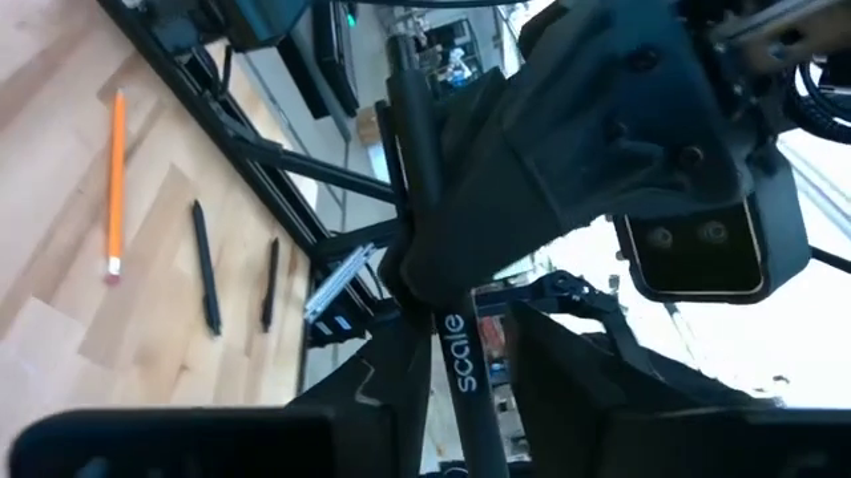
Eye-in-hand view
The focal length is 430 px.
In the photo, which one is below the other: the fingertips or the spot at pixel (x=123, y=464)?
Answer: the spot at pixel (x=123, y=464)
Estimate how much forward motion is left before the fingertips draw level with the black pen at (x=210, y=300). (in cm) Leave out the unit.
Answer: 28.5
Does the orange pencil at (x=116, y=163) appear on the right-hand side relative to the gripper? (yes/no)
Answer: no
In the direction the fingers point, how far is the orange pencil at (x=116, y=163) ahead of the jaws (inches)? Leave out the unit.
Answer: 10.5
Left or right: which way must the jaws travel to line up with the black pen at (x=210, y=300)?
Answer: left
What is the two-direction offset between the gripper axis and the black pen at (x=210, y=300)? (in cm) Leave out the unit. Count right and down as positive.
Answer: [-23.0, 14.5]
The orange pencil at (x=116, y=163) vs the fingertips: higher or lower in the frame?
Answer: higher
